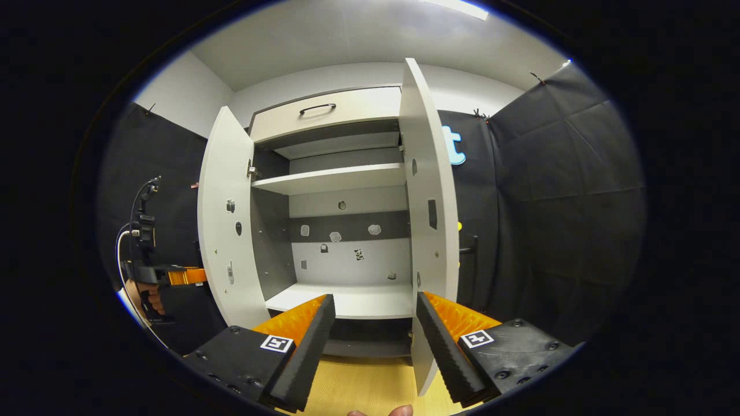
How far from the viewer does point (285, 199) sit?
0.748m

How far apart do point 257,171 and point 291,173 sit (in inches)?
9.91

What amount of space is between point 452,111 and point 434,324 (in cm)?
132.0

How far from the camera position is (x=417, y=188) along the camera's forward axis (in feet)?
1.113

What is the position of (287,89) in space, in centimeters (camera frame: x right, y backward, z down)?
(-64.0, -100.6, -107.1)

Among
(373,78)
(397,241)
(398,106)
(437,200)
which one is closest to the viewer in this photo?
(437,200)

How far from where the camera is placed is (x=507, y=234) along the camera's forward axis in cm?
85.5

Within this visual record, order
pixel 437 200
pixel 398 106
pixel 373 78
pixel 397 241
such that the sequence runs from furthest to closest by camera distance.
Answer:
pixel 373 78
pixel 397 241
pixel 398 106
pixel 437 200

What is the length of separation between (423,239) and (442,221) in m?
0.123

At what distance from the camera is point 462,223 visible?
94.1 cm

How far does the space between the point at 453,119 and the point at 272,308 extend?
1.440 metres

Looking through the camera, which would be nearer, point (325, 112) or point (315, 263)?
point (325, 112)

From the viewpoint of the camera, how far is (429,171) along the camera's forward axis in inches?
9.32

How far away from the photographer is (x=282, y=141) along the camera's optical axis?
517 millimetres

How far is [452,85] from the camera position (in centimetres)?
100.1

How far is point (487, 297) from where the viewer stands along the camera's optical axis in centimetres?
91.7

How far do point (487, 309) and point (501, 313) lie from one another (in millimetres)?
152

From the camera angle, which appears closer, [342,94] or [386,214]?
[342,94]

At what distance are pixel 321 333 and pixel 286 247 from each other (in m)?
0.722

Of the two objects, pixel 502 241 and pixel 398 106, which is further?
pixel 502 241

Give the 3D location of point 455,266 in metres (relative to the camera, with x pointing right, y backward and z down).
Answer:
(0.094, -0.184, 0.069)

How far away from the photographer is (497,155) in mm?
917

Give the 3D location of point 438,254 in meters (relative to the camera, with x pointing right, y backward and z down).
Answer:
(0.085, -0.218, 0.060)
